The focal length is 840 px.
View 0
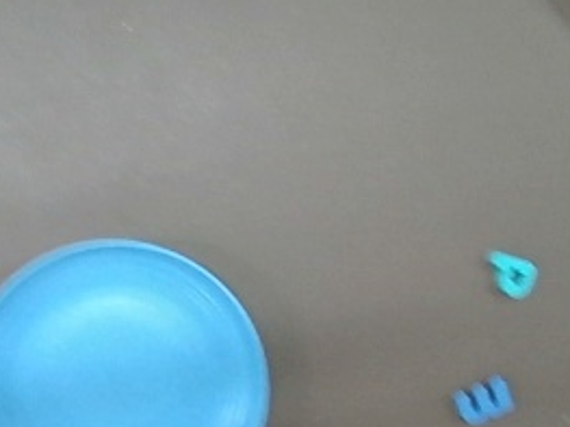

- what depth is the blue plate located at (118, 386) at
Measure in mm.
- Somewhere near 543 mm.
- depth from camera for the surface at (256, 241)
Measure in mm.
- About 570 mm.
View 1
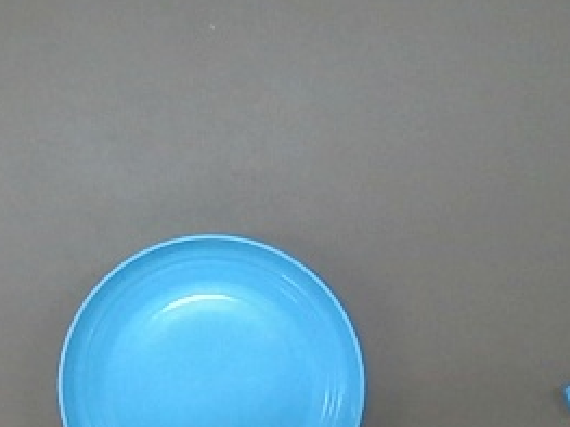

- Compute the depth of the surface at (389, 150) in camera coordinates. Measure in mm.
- Maybe 578 mm.
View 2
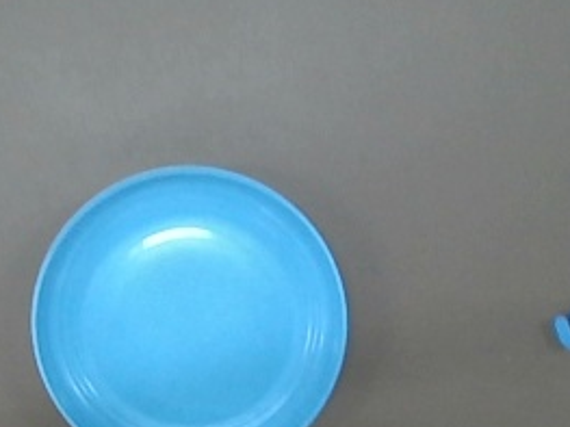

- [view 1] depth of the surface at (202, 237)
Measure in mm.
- 529 mm.
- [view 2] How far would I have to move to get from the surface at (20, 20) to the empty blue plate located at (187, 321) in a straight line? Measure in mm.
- It comes to 217 mm.
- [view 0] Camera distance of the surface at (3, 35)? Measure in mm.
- 537 mm.
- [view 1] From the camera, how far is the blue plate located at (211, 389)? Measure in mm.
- 547 mm, roughly.
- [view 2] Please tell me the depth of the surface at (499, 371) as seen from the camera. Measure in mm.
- I'd estimate 567 mm.
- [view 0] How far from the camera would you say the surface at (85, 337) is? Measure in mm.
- Approximately 538 mm.
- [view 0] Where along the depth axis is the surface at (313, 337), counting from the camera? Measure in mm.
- It's 578 mm away.
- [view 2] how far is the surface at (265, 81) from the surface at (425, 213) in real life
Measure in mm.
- Close to 133 mm.
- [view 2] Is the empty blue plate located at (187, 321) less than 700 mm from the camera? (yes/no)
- Yes
